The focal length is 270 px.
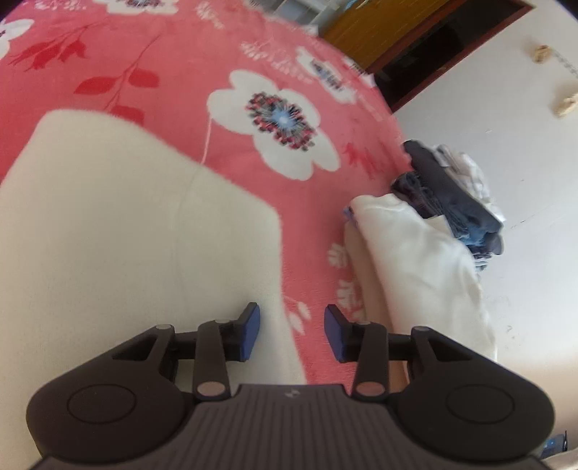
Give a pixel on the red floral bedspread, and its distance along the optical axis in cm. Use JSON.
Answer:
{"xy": [224, 64], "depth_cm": 38.3}

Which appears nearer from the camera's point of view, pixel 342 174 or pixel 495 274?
pixel 342 174

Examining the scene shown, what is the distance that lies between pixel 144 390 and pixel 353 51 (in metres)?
2.59

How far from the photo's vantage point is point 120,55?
25.6 cm

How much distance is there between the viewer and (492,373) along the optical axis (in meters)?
0.05

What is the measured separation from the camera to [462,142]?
1.35m

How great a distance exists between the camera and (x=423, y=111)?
5.311 ft

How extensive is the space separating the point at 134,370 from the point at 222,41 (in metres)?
0.59

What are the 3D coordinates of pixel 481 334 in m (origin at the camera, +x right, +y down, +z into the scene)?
(0.231, 0.103, 0.256)

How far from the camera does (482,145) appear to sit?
1242 millimetres

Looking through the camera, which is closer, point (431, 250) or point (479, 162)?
point (431, 250)

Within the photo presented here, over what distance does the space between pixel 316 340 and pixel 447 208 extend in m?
0.34

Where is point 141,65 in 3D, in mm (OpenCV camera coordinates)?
(-208, -257, 273)

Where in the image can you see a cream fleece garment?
(137, 235)

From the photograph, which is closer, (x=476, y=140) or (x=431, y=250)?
(x=431, y=250)

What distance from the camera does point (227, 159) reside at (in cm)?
29.2

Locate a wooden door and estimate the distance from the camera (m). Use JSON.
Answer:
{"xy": [397, 28], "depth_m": 1.699}

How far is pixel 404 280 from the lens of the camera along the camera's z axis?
248 millimetres

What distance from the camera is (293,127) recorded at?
41.3cm

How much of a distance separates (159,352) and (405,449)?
74 millimetres
